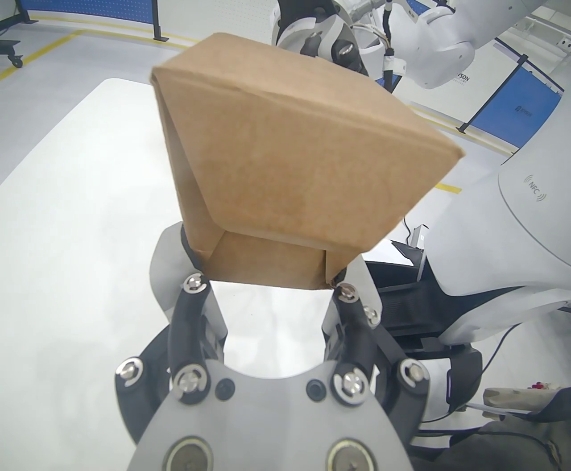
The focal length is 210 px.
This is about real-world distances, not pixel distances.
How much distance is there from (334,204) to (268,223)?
0.022 meters

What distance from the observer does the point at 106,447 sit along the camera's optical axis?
17.9 cm

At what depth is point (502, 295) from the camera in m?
0.327

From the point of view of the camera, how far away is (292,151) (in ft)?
0.174

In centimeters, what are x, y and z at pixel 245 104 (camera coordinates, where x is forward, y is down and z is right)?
(4.6, -2.9, -0.6)

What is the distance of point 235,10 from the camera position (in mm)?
2082

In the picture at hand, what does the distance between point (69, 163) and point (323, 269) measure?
464 mm

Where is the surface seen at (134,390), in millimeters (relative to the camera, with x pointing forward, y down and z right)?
(65, 48, -44)

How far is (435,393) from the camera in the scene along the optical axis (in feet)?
1.773

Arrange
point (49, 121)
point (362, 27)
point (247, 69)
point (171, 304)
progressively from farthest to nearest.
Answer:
1. point (49, 121)
2. point (362, 27)
3. point (171, 304)
4. point (247, 69)

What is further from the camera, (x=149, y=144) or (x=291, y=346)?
(x=149, y=144)

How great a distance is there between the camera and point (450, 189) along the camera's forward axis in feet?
6.521

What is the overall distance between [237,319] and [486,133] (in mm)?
4889

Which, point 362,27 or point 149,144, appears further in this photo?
point 149,144

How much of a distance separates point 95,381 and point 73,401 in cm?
2.5

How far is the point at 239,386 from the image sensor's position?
0.059 m

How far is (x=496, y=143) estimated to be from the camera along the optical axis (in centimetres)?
321.4

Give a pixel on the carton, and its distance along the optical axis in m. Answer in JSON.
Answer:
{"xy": [286, 155], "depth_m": 0.054}
